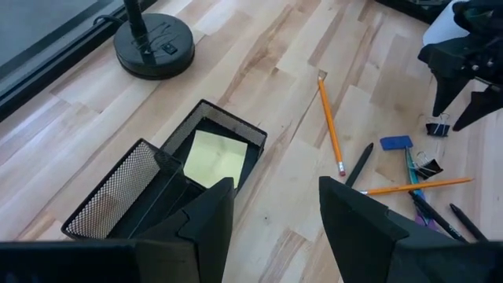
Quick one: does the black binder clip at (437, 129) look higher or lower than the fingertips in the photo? Higher
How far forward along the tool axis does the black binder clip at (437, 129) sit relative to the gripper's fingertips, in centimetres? 30.7 centimetres
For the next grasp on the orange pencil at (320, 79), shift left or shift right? Right
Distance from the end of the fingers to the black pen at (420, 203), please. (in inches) 13.3 inches
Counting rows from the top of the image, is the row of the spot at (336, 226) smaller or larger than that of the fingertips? Larger
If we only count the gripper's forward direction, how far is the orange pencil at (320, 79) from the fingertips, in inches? 14.3 inches
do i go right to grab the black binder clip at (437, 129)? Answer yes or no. Yes
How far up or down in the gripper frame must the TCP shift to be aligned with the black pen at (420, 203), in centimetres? 14.4 centimetres down
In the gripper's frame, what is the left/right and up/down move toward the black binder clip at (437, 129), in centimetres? 29.4 centimetres to the right and 6.6 centimetres down
